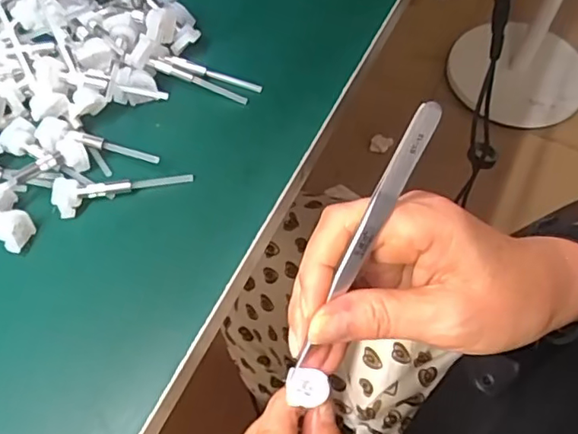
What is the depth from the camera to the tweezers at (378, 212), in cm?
23.8
